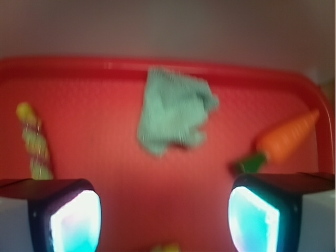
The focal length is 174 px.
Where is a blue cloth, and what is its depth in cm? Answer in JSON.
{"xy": [174, 111], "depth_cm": 15.3}
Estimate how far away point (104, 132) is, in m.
0.17
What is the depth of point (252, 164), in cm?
15.7
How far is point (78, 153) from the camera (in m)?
0.17
